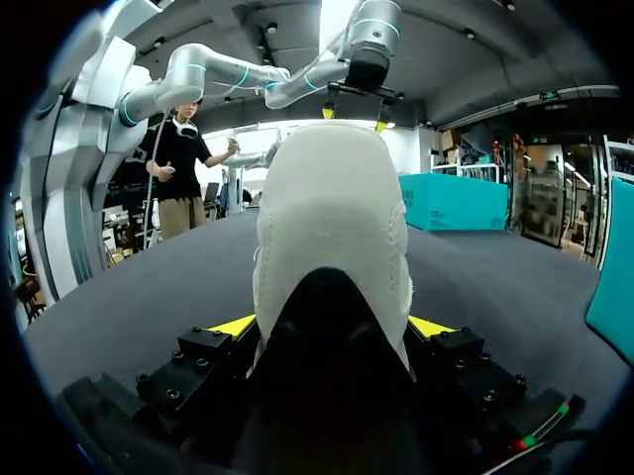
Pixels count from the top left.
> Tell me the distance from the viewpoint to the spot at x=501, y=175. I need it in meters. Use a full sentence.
Looking through the camera, the spot at x=501, y=175 is about 2.319 m away.
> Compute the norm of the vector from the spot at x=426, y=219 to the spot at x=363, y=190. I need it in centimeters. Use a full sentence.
A straight line from the spot at x=426, y=219 to the spot at x=363, y=190 would be 43.5 cm long.
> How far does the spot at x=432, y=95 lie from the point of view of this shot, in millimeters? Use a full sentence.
The spot at x=432, y=95 sits 3704 mm from the camera.
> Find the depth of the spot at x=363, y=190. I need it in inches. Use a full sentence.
The estimated depth of the spot at x=363, y=190 from the camera is 2.7 in.
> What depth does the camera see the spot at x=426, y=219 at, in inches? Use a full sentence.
Looking through the camera, the spot at x=426, y=219 is about 17.7 in away.
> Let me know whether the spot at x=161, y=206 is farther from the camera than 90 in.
no
